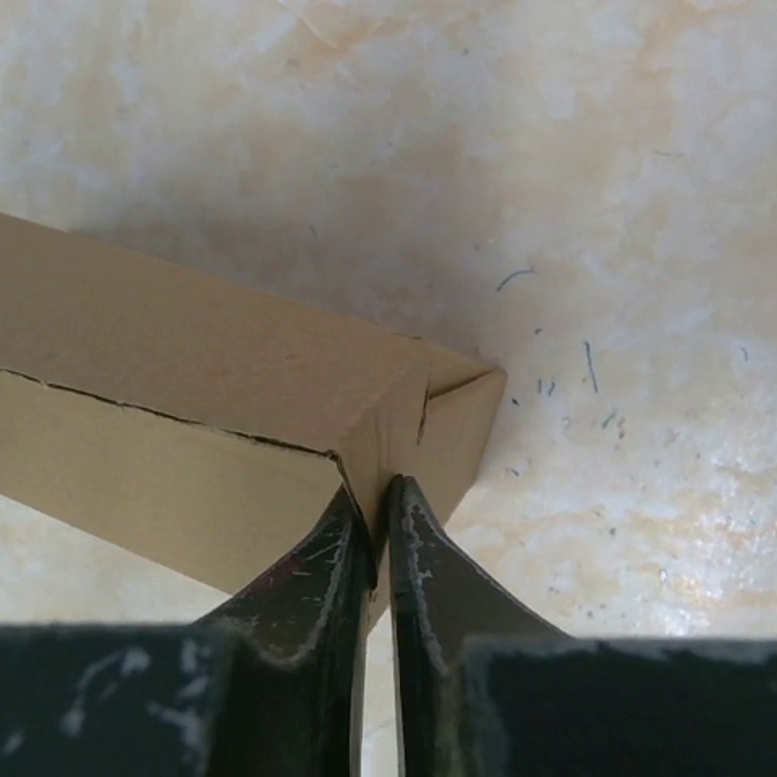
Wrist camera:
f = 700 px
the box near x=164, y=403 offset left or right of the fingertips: 45 millimetres left
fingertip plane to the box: 12 millimetres
